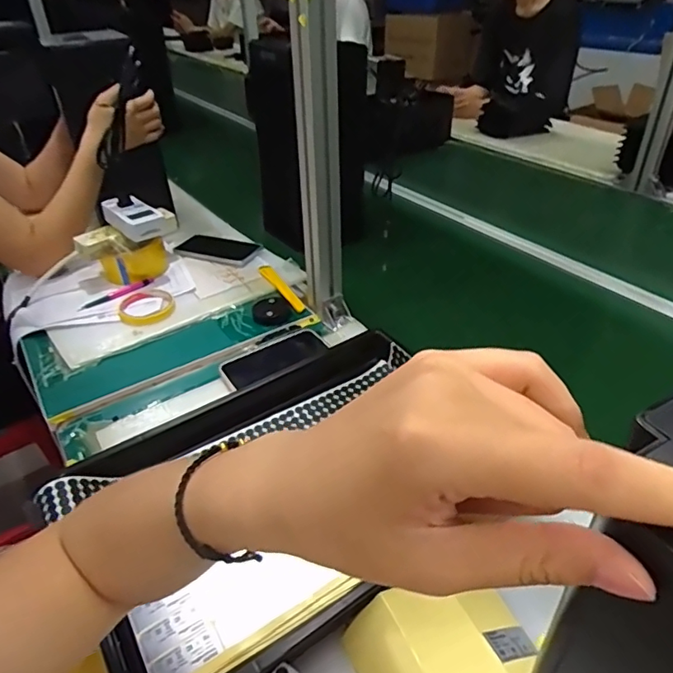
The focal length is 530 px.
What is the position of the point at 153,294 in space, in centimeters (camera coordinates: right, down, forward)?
(-30.6, -7.0, 88.7)

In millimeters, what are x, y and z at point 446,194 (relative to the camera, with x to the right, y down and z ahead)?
(334, -431, 1604)

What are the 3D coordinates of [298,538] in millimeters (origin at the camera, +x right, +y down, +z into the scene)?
(-13, 70, 182)

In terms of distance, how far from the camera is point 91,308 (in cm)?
85.5

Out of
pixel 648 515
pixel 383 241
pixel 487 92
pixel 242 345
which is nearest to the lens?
pixel 648 515

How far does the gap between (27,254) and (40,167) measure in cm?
40.7

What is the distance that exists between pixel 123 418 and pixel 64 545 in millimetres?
366

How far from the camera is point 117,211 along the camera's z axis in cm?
90.7

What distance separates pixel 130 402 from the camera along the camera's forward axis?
685 mm

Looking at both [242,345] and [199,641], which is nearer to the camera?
[199,641]

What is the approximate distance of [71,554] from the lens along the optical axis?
1.027 feet

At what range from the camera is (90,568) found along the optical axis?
31.3 centimetres

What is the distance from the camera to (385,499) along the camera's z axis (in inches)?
5.92

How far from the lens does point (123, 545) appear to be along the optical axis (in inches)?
12.25

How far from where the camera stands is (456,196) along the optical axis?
1589 millimetres

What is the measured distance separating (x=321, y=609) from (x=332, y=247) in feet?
1.682

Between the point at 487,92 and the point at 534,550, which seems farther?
the point at 487,92

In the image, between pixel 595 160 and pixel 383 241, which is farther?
pixel 595 160

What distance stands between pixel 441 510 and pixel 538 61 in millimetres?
2178

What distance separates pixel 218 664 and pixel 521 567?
35.3 centimetres

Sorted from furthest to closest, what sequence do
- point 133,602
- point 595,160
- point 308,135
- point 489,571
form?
point 595,160, point 308,135, point 133,602, point 489,571

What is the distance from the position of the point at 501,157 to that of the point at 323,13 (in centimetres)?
103.1

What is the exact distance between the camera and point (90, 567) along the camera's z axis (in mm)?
312
